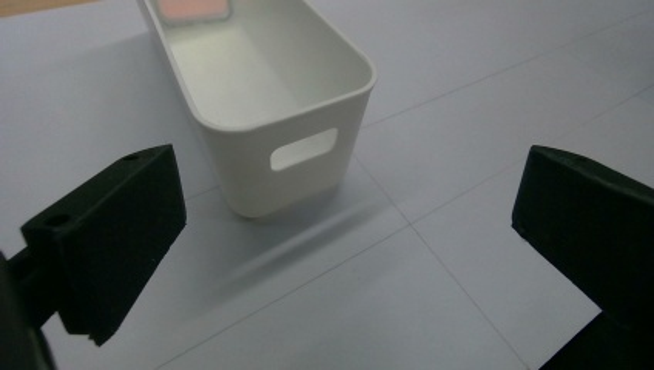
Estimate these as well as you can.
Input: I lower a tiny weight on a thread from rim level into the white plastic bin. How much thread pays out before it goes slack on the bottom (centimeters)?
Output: 9.2 cm
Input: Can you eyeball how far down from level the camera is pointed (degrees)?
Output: 55°
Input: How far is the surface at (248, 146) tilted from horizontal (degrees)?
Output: 85°
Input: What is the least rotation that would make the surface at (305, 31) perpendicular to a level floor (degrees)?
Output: 0°
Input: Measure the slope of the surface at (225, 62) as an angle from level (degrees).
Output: 2°
